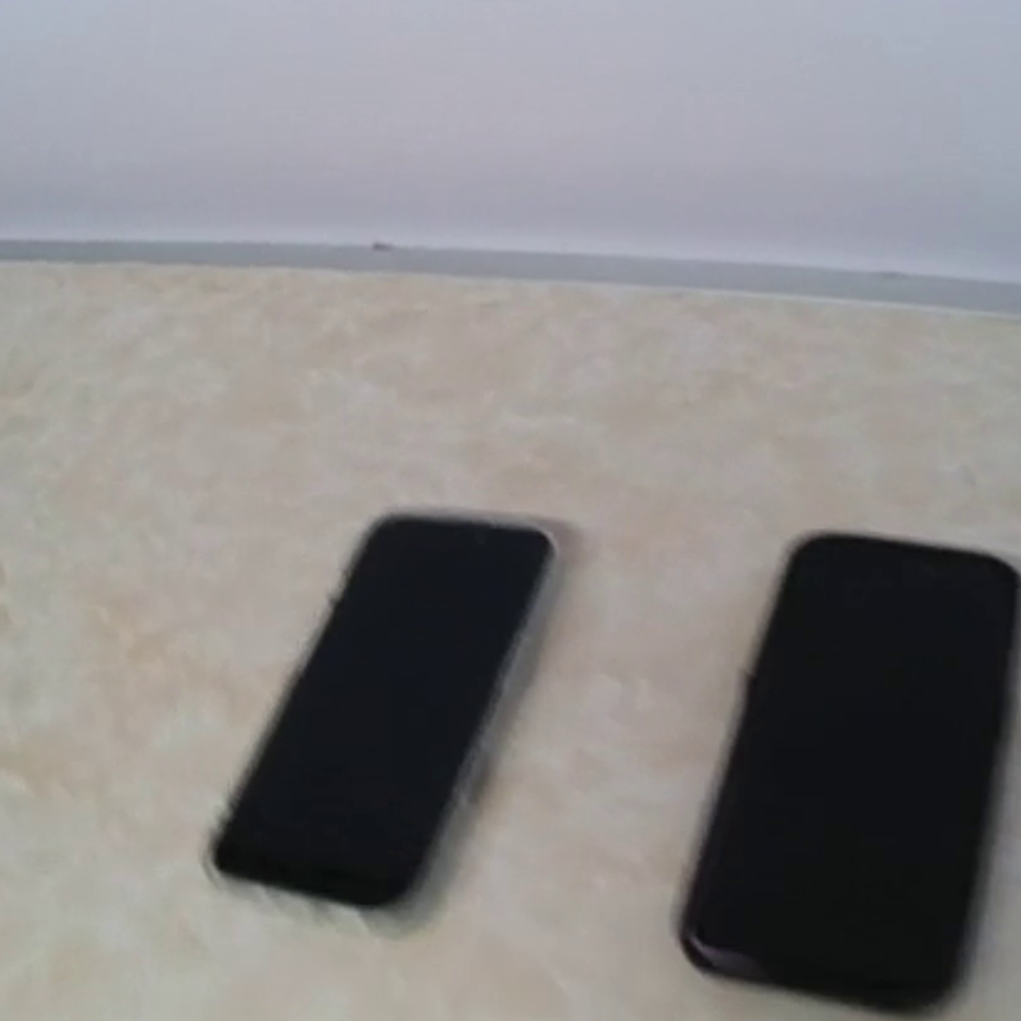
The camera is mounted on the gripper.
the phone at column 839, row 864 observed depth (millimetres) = 328
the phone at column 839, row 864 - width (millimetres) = 74
